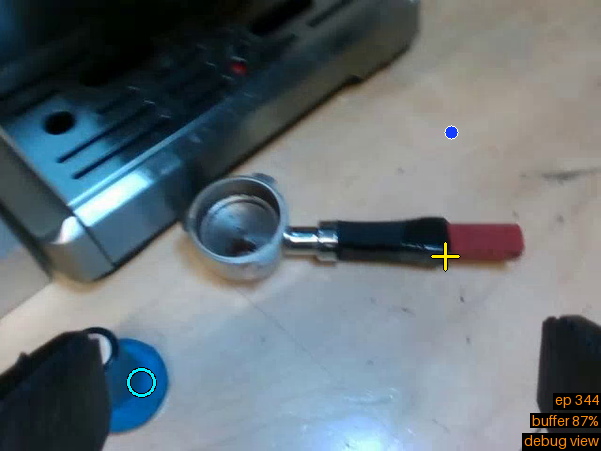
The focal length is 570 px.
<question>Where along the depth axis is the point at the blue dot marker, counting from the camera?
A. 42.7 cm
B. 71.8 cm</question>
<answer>A</answer>
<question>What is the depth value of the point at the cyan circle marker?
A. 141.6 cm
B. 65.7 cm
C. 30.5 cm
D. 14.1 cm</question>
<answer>C</answer>
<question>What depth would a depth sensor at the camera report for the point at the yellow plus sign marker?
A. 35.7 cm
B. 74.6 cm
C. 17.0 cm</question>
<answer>A</answer>
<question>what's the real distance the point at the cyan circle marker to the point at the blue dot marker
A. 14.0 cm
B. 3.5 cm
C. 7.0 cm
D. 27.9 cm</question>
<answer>D</answer>
